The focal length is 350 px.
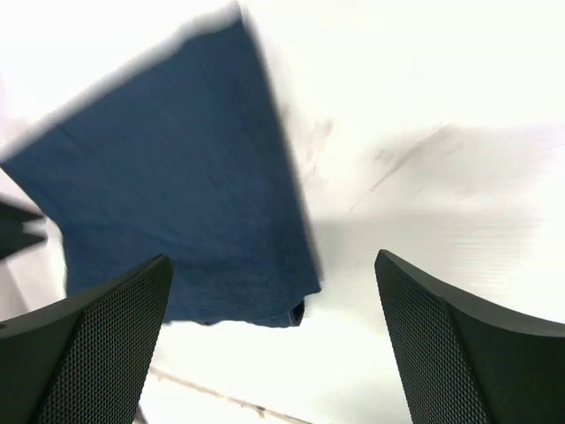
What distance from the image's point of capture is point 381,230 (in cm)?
21.2

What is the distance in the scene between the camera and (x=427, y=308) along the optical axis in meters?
0.094

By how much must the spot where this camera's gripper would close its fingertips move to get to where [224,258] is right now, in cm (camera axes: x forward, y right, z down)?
(13.3, -4.3, 1.6)

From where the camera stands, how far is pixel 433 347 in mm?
90

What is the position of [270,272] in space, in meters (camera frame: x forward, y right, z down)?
(0.260, -0.010, 0.043)

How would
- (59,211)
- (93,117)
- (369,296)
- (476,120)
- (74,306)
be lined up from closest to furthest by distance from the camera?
(74,306)
(476,120)
(369,296)
(93,117)
(59,211)

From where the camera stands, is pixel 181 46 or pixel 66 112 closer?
pixel 181 46

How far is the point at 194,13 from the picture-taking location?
9.14 inches

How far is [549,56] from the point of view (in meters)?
0.144

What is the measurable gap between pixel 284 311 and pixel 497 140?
17.8 cm

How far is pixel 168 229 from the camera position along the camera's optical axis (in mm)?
309

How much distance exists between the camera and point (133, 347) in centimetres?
11.1

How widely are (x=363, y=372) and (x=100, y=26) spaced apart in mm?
352

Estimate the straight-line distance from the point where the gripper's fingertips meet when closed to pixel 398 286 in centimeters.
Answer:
5.4

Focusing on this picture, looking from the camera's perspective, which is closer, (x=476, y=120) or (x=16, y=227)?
(x=476, y=120)

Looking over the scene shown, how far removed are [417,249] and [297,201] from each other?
82 mm

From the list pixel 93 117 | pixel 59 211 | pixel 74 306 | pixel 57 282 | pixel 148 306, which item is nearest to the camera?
pixel 74 306

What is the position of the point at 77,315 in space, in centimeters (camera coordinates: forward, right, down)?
(8.3, -5.0, 2.4)

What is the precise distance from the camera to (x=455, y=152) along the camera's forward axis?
175 millimetres

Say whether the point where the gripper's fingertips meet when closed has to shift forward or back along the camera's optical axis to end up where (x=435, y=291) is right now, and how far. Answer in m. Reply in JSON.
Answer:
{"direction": "back", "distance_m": 0.054}

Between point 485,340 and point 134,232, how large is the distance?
33.1cm

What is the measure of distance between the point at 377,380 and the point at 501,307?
19.7 cm

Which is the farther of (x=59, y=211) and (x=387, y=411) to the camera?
(x=59, y=211)

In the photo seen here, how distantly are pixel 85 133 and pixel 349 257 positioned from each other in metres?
0.275

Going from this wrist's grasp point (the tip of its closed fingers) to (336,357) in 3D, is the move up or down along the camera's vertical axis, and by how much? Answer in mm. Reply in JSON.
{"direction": "down", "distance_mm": 91}

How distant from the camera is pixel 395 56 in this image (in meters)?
0.175

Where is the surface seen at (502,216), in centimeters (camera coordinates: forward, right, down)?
(17.3, 11.0, 0.1)
